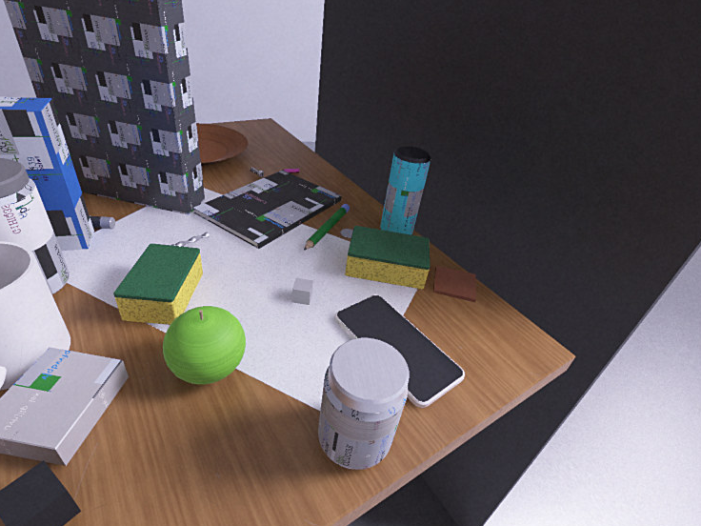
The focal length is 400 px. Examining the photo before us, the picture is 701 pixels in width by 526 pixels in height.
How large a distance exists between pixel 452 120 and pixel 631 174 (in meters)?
0.306

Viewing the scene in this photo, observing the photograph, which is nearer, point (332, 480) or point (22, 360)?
point (332, 480)

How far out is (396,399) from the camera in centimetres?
29.3

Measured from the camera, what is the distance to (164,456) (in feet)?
1.096

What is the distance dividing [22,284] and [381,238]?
1.266 feet

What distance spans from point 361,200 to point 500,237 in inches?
9.84

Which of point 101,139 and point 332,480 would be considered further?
point 101,139

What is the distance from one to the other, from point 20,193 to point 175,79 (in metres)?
0.228

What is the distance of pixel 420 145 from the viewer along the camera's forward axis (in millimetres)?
792

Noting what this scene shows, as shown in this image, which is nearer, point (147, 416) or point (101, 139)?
point (147, 416)

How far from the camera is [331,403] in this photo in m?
0.302

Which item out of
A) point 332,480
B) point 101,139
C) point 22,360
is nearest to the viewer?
point 332,480

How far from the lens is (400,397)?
11.73 inches

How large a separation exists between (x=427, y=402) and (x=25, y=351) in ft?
1.201

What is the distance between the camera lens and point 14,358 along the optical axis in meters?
0.353

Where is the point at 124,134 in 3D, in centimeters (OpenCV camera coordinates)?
(-31.2, -17.7, 56.0)

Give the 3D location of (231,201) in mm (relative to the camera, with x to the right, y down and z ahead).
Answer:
(-189, -98, 648)

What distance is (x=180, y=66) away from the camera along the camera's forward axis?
1.703 ft

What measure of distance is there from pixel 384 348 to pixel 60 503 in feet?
0.815

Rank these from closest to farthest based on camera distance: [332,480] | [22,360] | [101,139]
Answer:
[332,480]
[22,360]
[101,139]

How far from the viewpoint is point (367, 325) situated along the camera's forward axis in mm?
466

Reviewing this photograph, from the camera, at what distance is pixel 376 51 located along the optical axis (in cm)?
82.7

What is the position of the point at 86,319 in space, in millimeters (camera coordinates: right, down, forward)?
(-284, 61, 438)
